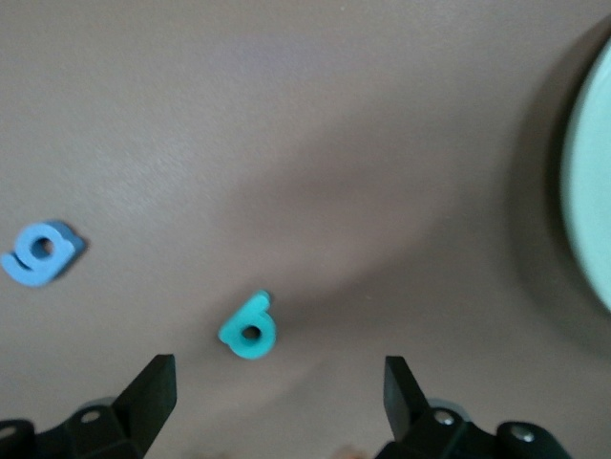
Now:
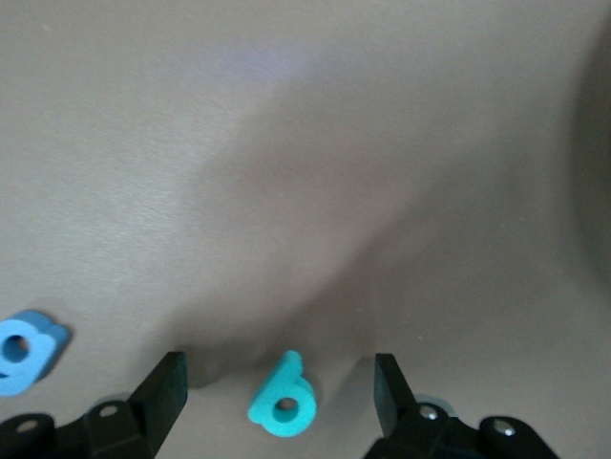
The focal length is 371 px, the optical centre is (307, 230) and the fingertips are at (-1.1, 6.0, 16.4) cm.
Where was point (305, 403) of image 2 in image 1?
[267, 332]
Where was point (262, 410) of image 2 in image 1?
[230, 333]
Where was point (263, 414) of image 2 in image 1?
[231, 336]
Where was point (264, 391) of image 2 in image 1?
[235, 318]
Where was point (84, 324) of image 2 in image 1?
[99, 240]
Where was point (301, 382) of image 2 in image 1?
[265, 316]
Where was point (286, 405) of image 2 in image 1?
[251, 331]
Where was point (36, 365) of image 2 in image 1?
[55, 265]
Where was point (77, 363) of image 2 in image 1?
[89, 272]
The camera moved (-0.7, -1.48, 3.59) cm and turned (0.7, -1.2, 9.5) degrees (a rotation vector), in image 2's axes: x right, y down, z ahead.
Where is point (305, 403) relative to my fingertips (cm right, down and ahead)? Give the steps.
In image 1: (267, 332)
Lens distortion: small
Without the rotation = (267, 332) rotated by (-0.7, 1.2, -9.5) degrees = (292, 341)
Disparity in y = 341 - 403 = -62 px
Pixels from centre = 341 - 230 = 111 px
Depth = (focal length * move down - pixels from centre * move ahead) / disparity = (371 * (-1.48) - 111 * 3.59) / (-62) = (-549.08 - 398.49) / (-62) = -947.57 / (-62) = 15.3 cm
Right of the camera = (x - centre x) * depth / focal length = (305 - 307) * 15.3 / 371 = -0.1 cm
Down from the camera = (y - centre y) * depth / focal length = (403 - 230) * 15.3 / 371 = 7.1 cm
Offset = (right, down, depth) - fingertips = (-0.1, 7.1, 15.3) - (-1.1, 6.0, 16.4) = (1.0, 1.1, -1.1) cm
If I closed now, would that point be between the fingertips? maybe
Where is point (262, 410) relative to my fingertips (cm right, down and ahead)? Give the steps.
In image 1: (230, 333)
Lens distortion: small
Without the rotation = (230, 333) rotated by (-0.7, 1.2, -9.5) degrees = (256, 348)
Disparity in y = 348 - 410 = -62 px
Pixels from centre = 348 - 230 = 118 px
Depth = (focal length * move down - pixels from centre * move ahead) / disparity = (371 * (-1.48) - 118 * 3.59) / (-62) = (-549.08 - 423.62) / (-62) = -972.7 / (-62) = 15.7 cm
Right of the camera = (x - centre x) * depth / focal length = (262 - 307) * 15.7 / 371 = -1.9 cm
Down from the camera = (y - centre y) * depth / focal length = (410 - 230) * 15.7 / 371 = 7.6 cm
Offset = (right, down, depth) - fingertips = (-1.9, 7.6, 15.7) - (-1.1, 6.0, 16.4) = (-0.8, 1.6, -0.7) cm
If I closed now, would that point be between the fingertips? maybe
